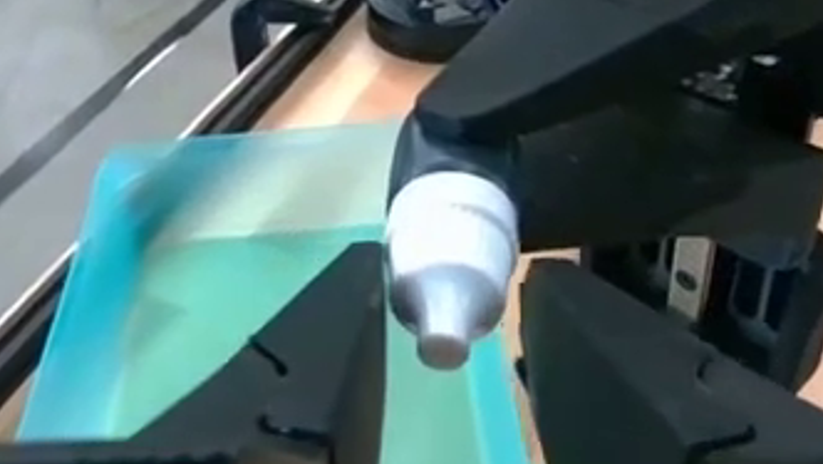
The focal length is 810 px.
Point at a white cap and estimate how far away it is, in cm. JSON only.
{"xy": [449, 212], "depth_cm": 10.2}
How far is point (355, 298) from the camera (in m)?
0.085
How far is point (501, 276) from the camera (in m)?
0.100
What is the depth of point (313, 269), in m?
0.438
